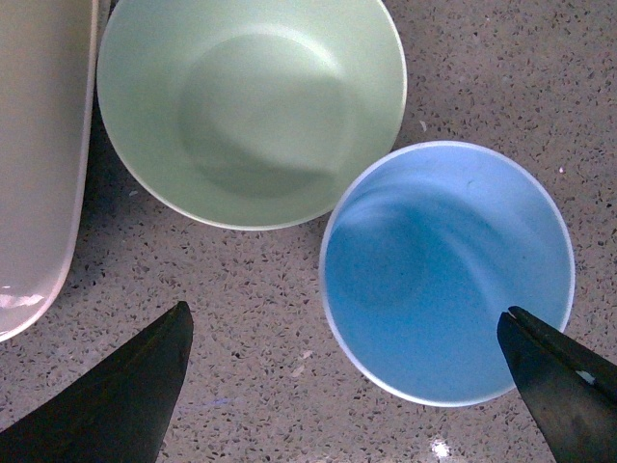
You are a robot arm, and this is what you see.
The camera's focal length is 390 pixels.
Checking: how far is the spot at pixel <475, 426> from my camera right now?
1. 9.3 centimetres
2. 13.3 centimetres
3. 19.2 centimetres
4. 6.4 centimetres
3
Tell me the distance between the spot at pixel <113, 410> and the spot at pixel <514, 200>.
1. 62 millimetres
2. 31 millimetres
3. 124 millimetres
3
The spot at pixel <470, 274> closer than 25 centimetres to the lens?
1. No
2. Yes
2
